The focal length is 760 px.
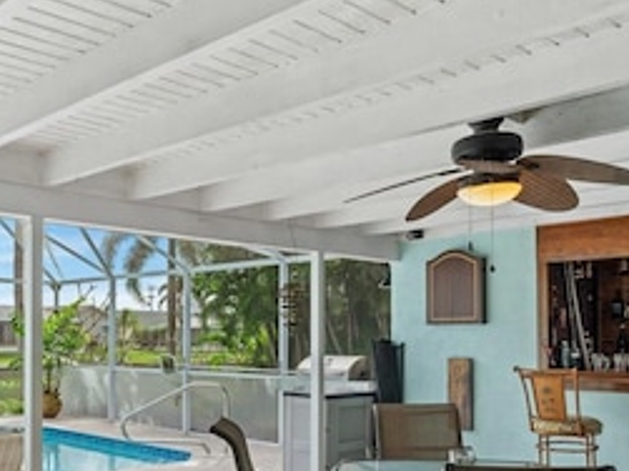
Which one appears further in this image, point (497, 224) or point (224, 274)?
point (224, 274)

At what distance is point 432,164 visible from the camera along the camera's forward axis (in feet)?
14.5

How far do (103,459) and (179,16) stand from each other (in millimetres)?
7907

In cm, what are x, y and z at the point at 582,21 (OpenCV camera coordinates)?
(75, -60, 242)

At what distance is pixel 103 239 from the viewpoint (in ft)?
39.1

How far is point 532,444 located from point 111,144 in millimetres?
4837

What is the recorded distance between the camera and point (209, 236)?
5748 mm

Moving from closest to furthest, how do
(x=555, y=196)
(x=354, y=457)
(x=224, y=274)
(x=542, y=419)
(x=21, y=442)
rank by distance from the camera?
(x=555, y=196), (x=21, y=442), (x=542, y=419), (x=354, y=457), (x=224, y=274)

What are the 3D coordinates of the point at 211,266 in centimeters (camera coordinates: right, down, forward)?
(-146, 45, 1044)

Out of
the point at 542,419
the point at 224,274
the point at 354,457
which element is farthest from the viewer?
the point at 224,274

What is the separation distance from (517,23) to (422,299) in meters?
5.43

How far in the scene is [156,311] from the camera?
11890mm

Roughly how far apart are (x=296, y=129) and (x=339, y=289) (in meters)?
7.60

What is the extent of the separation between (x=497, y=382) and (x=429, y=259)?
4.49 feet

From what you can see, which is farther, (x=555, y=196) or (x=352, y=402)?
(x=352, y=402)

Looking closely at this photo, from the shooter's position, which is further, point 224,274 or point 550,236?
point 224,274

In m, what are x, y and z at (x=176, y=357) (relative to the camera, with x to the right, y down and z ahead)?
(-2.13, 1.86, 11.27)

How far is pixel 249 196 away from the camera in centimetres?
522

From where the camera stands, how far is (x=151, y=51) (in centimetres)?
266

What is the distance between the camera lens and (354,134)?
383 cm

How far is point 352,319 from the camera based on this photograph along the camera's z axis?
11.5 meters

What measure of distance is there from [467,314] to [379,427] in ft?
9.34

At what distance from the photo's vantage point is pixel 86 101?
9.72 ft
